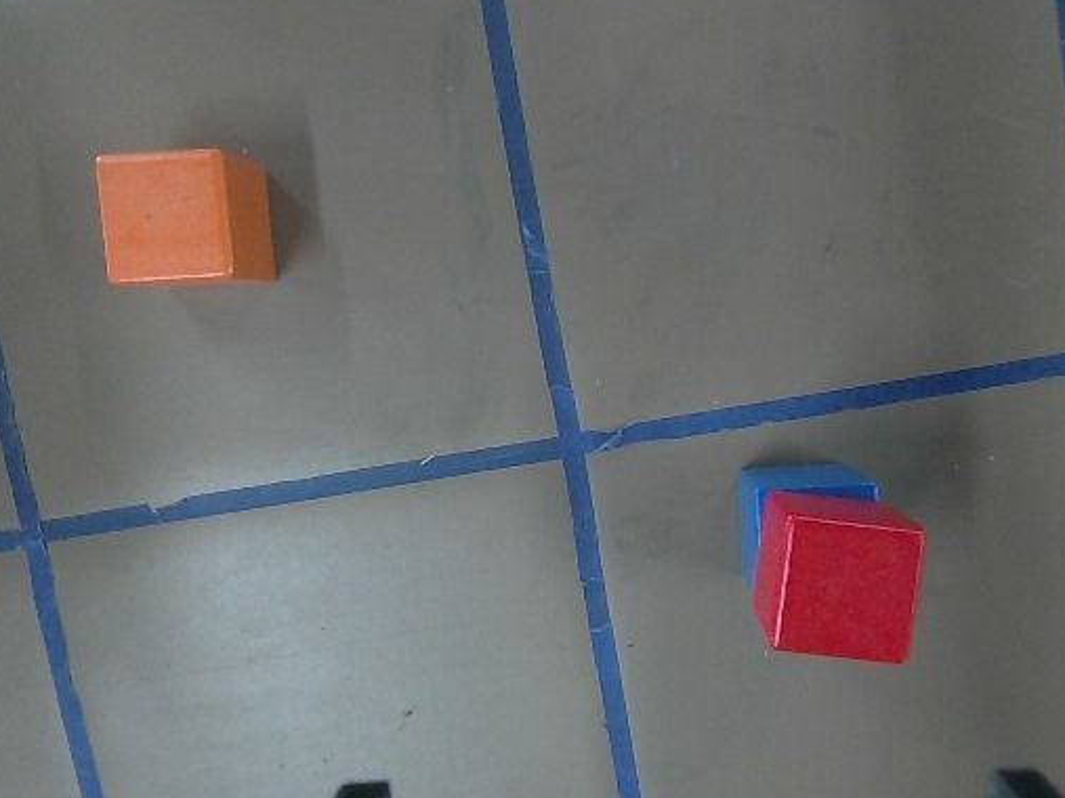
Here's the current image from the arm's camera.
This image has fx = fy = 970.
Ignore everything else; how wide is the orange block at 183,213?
~6.2 cm.

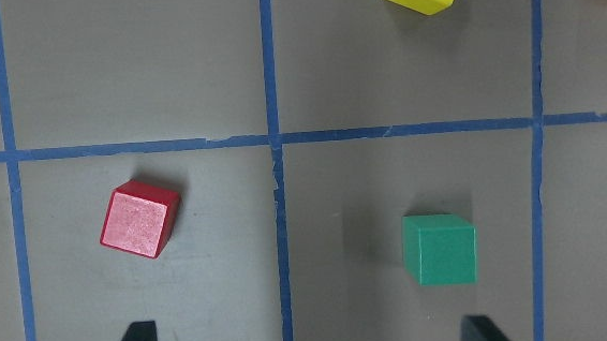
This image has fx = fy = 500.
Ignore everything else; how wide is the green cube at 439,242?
~6.1 cm.

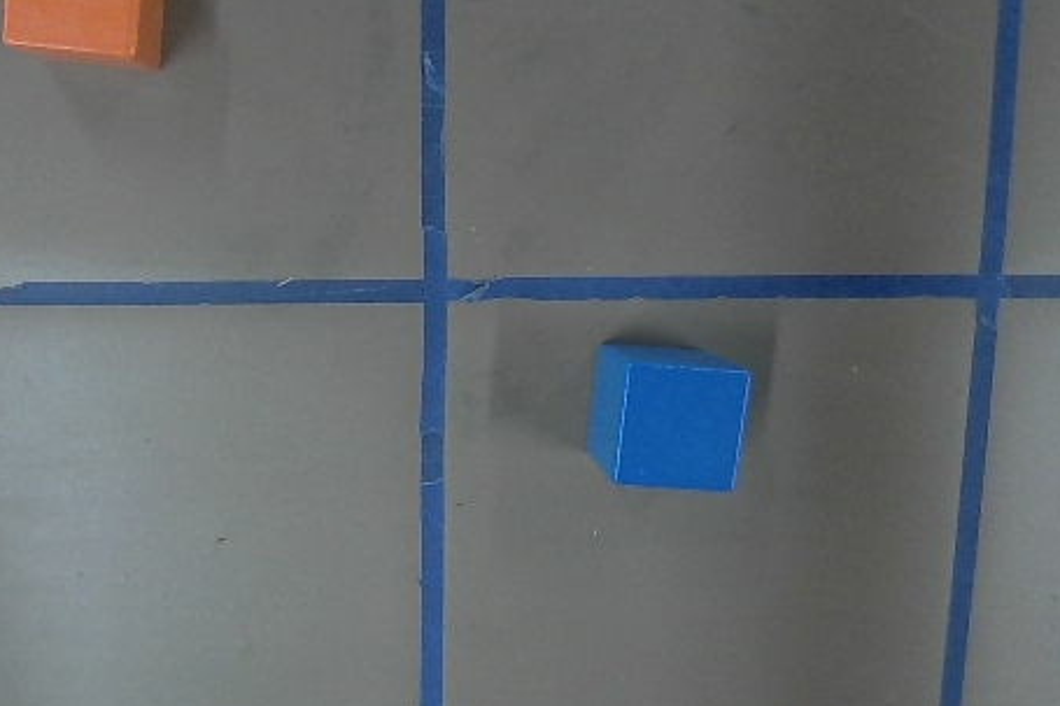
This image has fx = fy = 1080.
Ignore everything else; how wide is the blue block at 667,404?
~6.2 cm.

